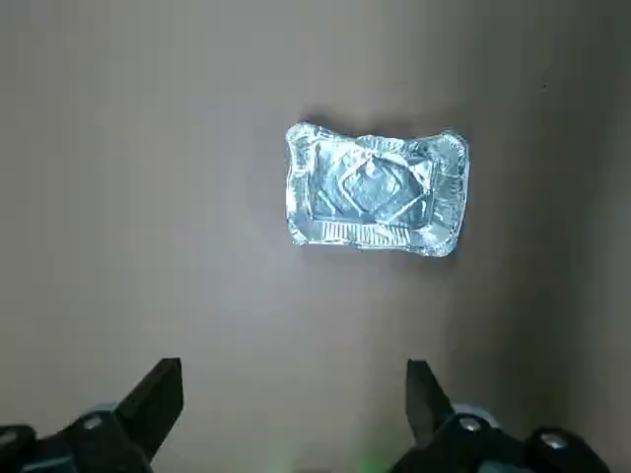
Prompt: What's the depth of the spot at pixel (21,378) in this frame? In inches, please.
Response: 25.8 in.

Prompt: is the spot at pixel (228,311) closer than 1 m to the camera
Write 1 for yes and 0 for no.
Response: 1

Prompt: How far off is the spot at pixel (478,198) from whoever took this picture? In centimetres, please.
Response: 51.5 cm.

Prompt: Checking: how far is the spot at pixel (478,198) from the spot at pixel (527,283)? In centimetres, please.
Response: 14.5 cm.

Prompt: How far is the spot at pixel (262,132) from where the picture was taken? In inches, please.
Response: 20.4 in.

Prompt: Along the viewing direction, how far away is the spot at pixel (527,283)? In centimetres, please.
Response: 54.0 cm.

